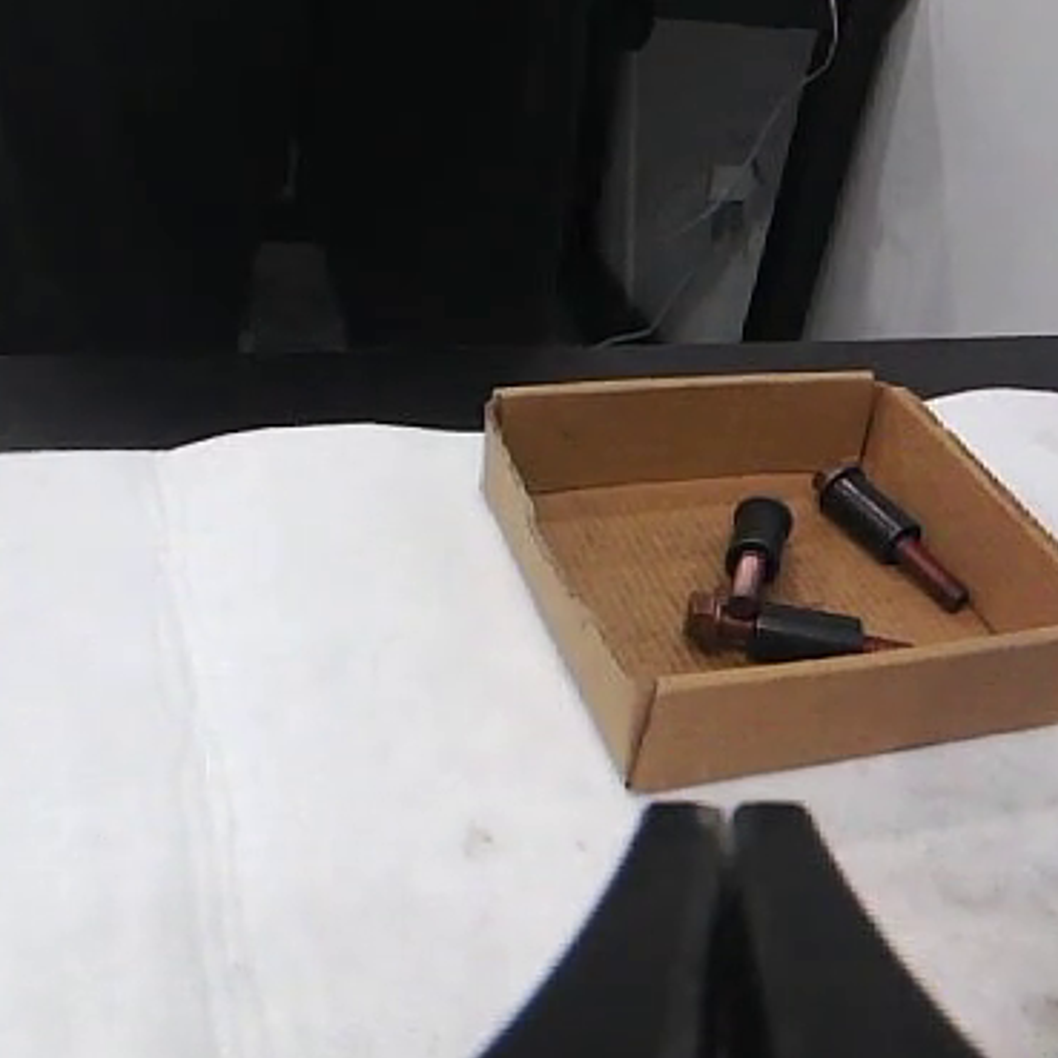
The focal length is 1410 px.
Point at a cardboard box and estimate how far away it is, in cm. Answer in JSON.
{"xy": [870, 701], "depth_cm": 39.5}
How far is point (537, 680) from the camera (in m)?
0.413
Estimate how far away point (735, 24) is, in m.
1.586
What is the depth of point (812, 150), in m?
1.732
